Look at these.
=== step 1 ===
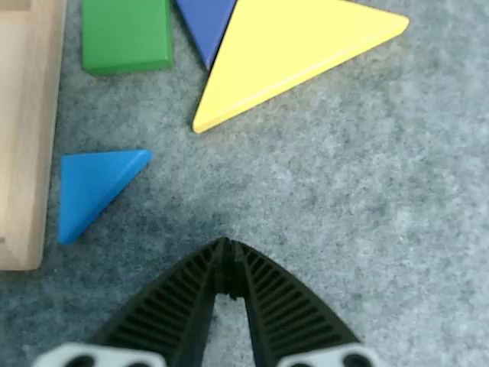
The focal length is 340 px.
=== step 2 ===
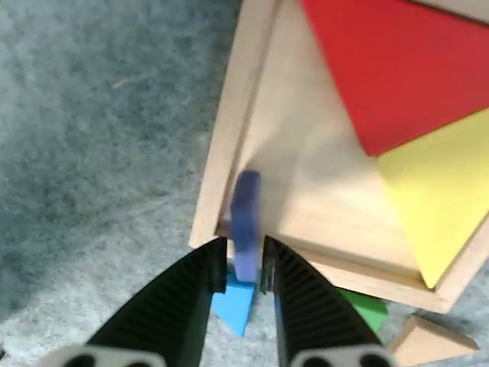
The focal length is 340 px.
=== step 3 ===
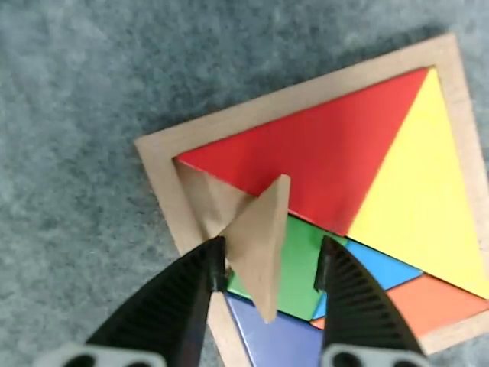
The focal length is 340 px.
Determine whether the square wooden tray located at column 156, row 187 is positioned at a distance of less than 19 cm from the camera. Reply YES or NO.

YES.

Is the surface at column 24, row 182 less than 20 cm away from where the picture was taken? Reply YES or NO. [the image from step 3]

YES.

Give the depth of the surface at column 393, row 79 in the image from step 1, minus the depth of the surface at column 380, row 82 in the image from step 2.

2.9 cm.

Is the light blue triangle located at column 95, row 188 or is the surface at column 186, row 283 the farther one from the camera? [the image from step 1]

The light blue triangle located at column 95, row 188.

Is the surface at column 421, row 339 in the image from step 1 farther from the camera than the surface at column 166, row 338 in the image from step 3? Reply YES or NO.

YES.

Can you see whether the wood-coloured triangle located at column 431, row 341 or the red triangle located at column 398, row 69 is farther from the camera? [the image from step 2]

The wood-coloured triangle.

